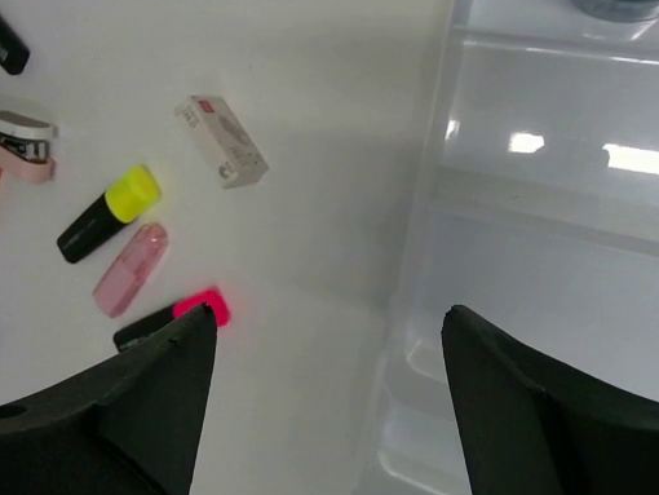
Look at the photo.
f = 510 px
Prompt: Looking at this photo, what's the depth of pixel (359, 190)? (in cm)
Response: Roughly 28.3 centimeters

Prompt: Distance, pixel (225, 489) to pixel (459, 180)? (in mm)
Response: Roughly 284 millimeters

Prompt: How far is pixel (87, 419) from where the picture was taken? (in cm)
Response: Roughly 7.1 centimeters

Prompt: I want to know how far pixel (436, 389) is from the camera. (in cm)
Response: Roughly 28.8 centimeters

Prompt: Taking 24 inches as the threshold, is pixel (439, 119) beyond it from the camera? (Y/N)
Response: N

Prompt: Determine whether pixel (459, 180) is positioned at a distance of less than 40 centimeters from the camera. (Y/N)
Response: Y

